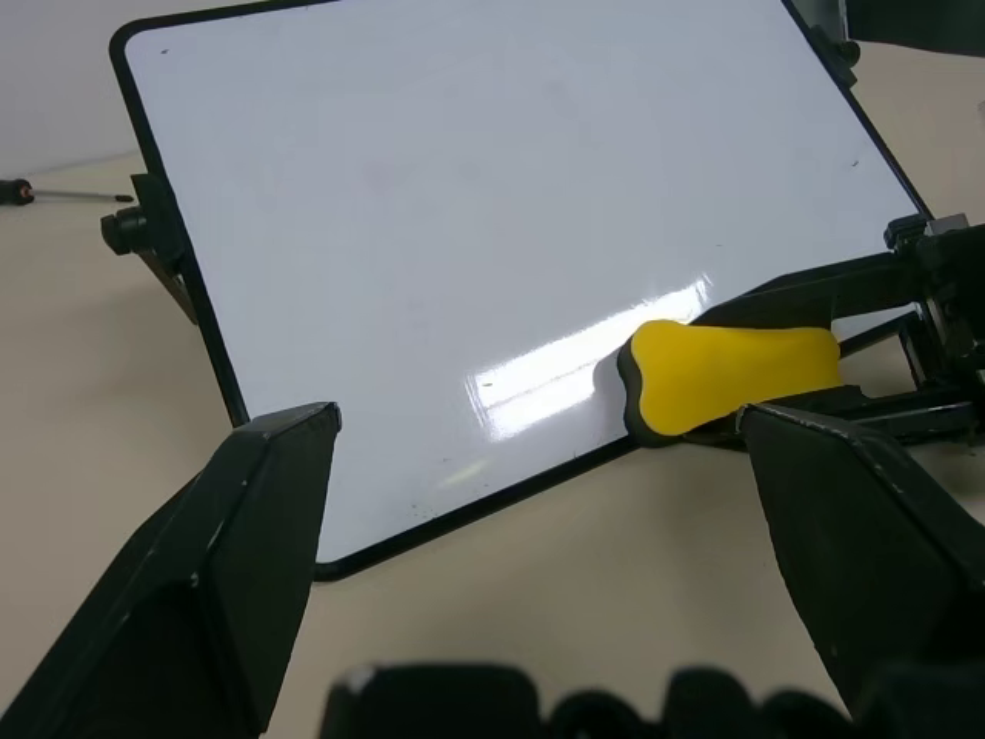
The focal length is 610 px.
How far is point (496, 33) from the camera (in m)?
0.239
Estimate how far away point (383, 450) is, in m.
0.183
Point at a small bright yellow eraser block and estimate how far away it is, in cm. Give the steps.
Pixel: (688, 376)
Opposite edges: (626, 386), (836, 344)
Span in pixels = √((836 − 626)² + (386 − 344)²) = 214 px
Physical span ≈ 7.1 cm
Distance from the camera = focal length × physical span ÷ span in pixels = 610 × 7.1 ÷ 214 = 20.2 cm
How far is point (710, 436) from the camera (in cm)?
18.9
